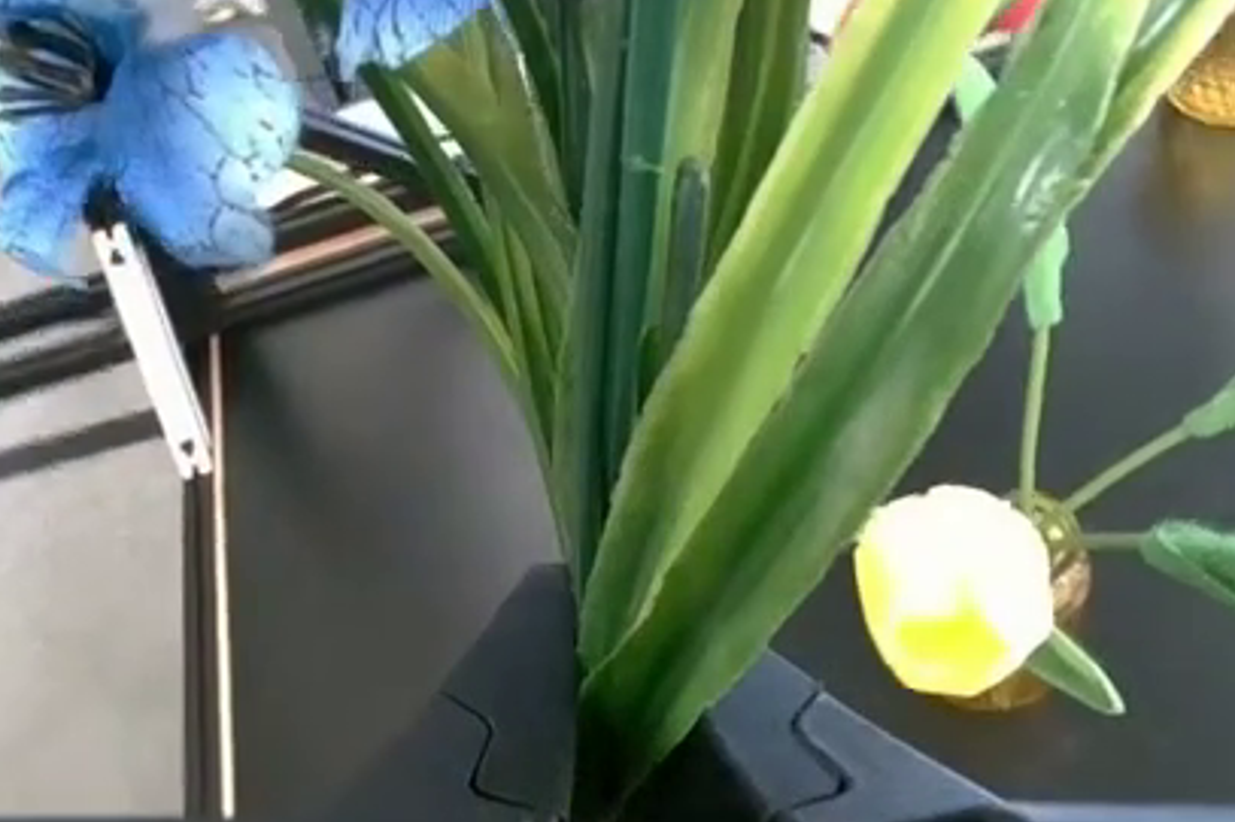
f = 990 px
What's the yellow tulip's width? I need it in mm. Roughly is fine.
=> 33
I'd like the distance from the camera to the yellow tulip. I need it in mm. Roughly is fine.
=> 167
